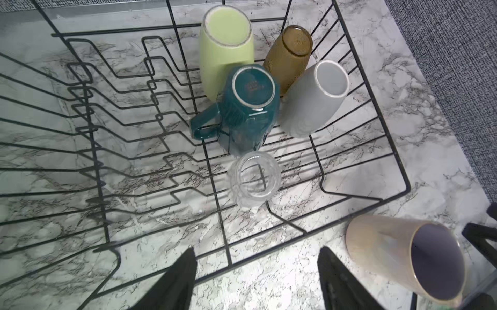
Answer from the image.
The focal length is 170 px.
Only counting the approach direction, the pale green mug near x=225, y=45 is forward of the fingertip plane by 0.17 m.
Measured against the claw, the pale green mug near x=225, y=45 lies left.
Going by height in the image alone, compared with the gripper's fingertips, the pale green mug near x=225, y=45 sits higher.
